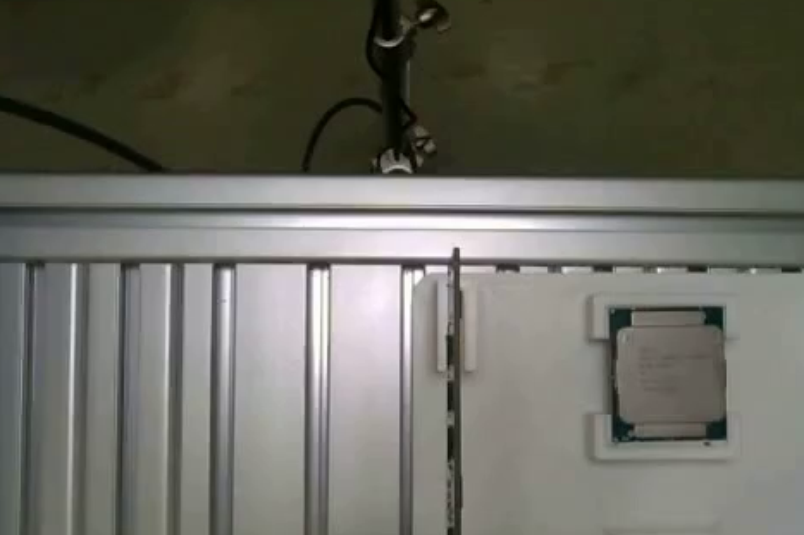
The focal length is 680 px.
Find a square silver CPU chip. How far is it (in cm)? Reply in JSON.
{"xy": [668, 350], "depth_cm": 26.2}
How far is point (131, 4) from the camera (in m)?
1.16
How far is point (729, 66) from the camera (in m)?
1.17
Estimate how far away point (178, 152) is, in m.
1.14
